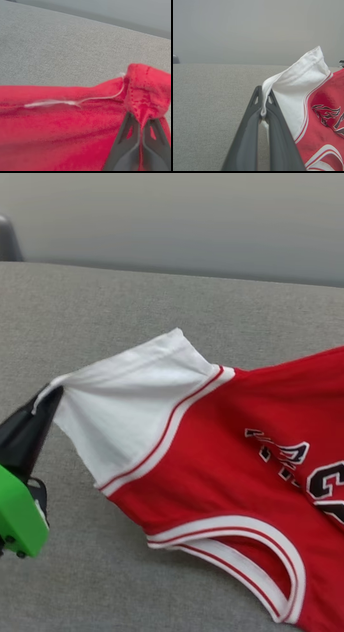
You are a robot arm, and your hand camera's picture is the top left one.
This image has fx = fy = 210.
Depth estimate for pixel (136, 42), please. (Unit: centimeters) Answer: 38.7 cm
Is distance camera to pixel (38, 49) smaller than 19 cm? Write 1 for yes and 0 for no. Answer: 0
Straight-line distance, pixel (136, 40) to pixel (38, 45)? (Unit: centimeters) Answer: 18.6 cm
